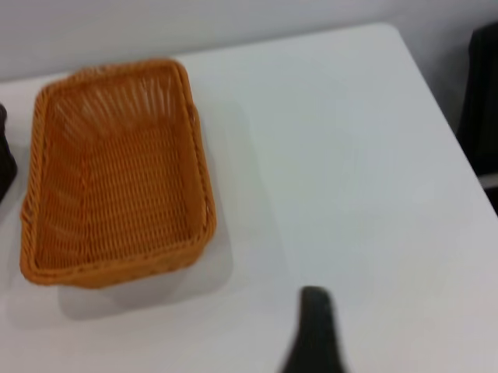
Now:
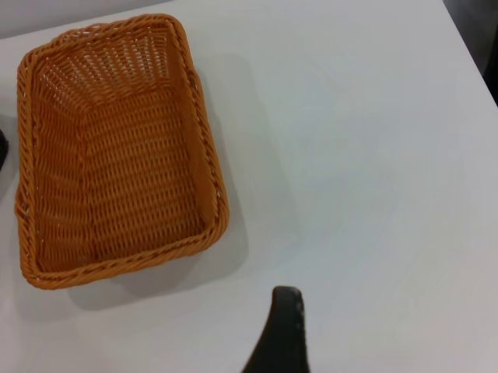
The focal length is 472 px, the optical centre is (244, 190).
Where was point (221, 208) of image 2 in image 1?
[209, 219]
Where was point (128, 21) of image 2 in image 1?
[137, 63]
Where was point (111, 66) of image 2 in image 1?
[120, 104]
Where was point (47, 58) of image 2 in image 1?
[62, 91]
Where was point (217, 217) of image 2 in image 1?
[205, 227]
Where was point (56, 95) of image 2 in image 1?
[67, 125]
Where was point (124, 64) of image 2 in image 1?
[131, 102]
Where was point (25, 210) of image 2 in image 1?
[29, 216]
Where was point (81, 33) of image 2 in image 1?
[95, 72]
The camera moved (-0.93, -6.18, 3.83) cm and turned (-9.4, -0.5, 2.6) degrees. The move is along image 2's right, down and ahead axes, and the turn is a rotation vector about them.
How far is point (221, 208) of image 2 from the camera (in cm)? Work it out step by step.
Same point in image 1: (209, 219)
Lens distortion: small
Without the rotation = (209, 219) rotated by (9.4, 0.5, -2.6) degrees = (213, 143)
Parallax in y = 143 − 208 = -65 px
Pixels from centre = 143 − 190 = -47 px
Depth = (focal length × move down − pixels from centre × move ahead) / parallax = (472 × (-6.18) − (-47) × 3.83) / (-65) = (-2916.96 − (-180.01)) / (-65) = -2736.95 / (-65) = 42.1 cm
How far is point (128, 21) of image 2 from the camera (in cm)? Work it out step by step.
Same point in image 1: (137, 63)
Lens distortion: small
Without the rotation = (137, 63) rotated by (9.4, 0.5, -2.6) degrees = (127, -19)
Parallax in y = -19 − 21 = -40 px
Pixels from centre = -19 − 190 = -209 px
Depth = (focal length × move down − pixels from centre × move ahead) / parallax = (472 × (-6.18) − (-209) × 3.83) / (-40) = (-2916.96 − (-800.47)) / (-40) = -2116.49 / (-40) = 52.9 cm
